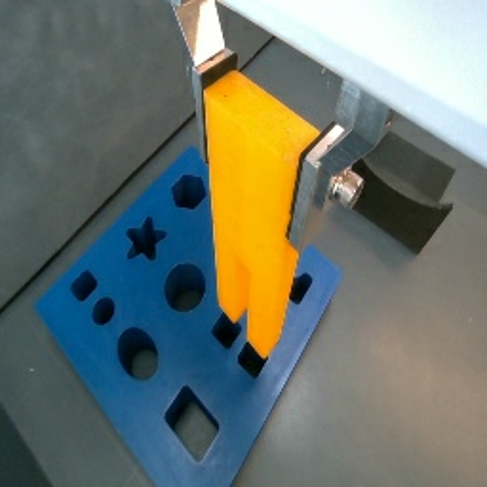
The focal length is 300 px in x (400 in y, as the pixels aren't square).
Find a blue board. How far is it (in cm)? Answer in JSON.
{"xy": [141, 301], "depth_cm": 30.2}
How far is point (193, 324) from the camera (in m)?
0.293
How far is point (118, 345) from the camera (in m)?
0.285
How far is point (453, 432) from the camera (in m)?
0.300
